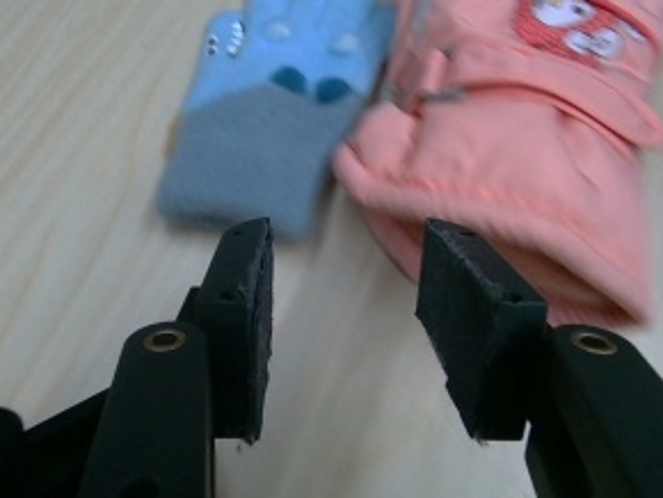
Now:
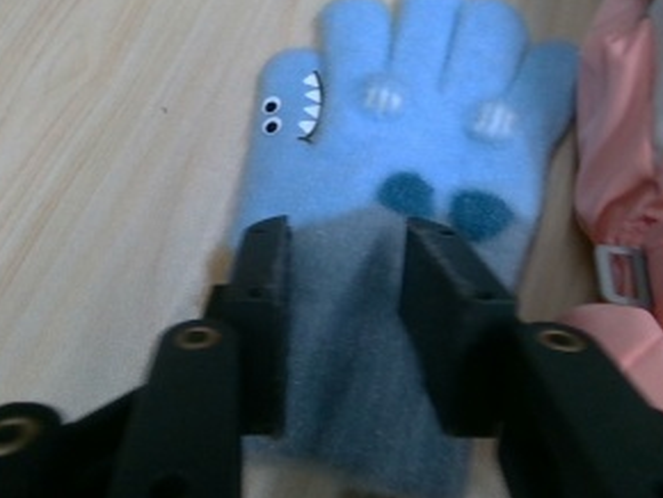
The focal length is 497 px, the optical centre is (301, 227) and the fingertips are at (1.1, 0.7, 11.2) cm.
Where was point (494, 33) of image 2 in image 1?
out of view
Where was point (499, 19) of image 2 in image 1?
out of view
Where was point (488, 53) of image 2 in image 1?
[347, 8]
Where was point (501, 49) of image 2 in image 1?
[357, 6]
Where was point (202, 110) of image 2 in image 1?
[169, 46]
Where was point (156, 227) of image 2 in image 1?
[136, 112]
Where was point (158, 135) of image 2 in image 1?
[140, 61]
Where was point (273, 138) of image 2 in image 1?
[212, 57]
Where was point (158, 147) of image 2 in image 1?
[140, 66]
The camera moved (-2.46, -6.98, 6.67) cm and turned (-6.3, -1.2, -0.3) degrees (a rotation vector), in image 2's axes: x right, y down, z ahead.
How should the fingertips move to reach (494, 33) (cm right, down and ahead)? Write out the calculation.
Same point in image 1: out of view, so can't triangulate
Estimated depth ≈ 13.6 cm
Right of the camera = (x − centre x) × depth / focal length = (494 − 301) × 13.6 / 497 = 5.3 cm
Down from the camera = (y − centre y) × depth / focal length = (33 − 227) × 13.6 / 497 = -5.3 cm
Offset = (right, down, depth) − fingertips = (5.3, -5.3, 13.6) − (1.1, 0.7, 11.2) = (4.2, -6.0, 2.4) cm
Between the fingers? no
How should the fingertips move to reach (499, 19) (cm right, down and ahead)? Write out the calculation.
Same point in image 1: out of view, so can't triangulate
Estimated depth ≈ 13.7 cm
Right of the camera = (x − centre x) × depth / focal length = (499 − 301) × 13.7 / 497 = 5.5 cm
Down from the camera = (y − centre y) × depth / focal length = (19 − 227) × 13.7 / 497 = -5.7 cm
Offset = (right, down, depth) − fingertips = (5.5, -5.7, 13.7) − (1.1, 0.7, 11.2) = (4.4, -6.4, 2.5) cm
Between the fingers? no
